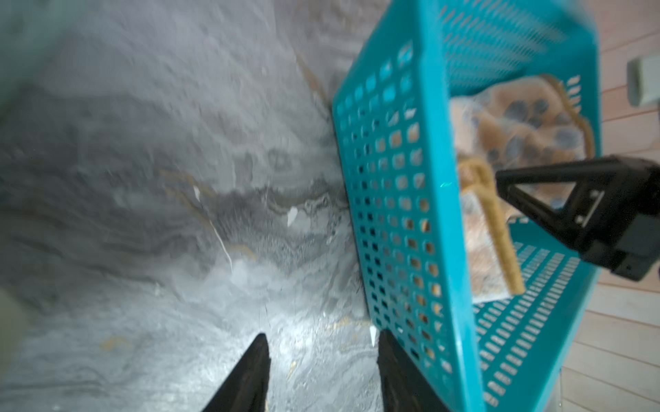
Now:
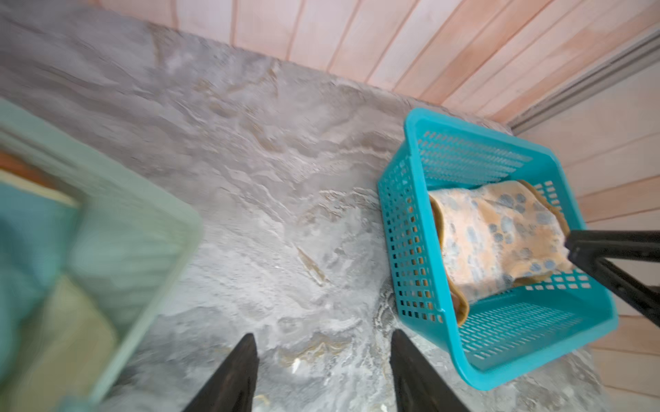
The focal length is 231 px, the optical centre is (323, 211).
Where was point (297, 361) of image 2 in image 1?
[294, 210]
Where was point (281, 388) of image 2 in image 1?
[272, 240]
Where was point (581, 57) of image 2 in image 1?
out of view
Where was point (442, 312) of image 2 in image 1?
moved
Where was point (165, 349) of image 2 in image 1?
[60, 152]
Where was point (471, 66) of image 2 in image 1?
out of view
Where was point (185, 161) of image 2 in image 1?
out of view
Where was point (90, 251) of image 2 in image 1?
out of view
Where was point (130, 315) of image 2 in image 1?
out of view
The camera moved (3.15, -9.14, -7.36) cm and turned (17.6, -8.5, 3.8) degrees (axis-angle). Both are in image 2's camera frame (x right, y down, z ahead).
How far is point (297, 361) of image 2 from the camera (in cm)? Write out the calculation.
Same point in image 1: (294, 210)
Lens distortion: small, but non-square pixels can throw off triangulation
Depth ≈ 23.6 cm
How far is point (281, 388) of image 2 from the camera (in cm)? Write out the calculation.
Same point in image 1: (272, 240)
Lens distortion: small, but non-square pixels can throw off triangulation
Depth ≈ 22.3 cm
